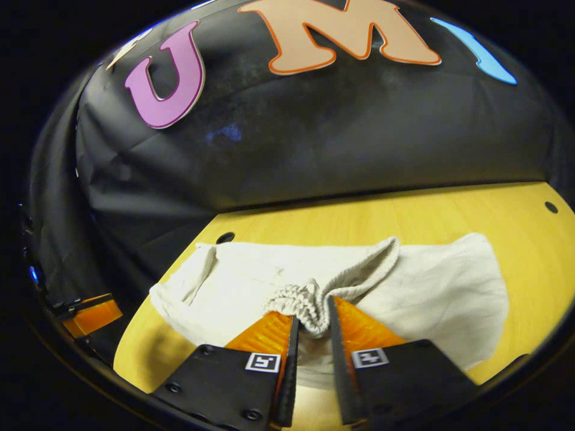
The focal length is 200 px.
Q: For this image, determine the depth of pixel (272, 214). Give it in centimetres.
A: Maybe 47.6 centimetres.
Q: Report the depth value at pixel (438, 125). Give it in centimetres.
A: I'd say 23.1 centimetres.
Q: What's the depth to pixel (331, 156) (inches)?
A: It's 13.3 inches away.
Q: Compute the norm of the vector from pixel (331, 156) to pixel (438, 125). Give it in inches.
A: approx 8.9 inches
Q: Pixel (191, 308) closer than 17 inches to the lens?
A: Yes.
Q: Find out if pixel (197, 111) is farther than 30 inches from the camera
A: No.
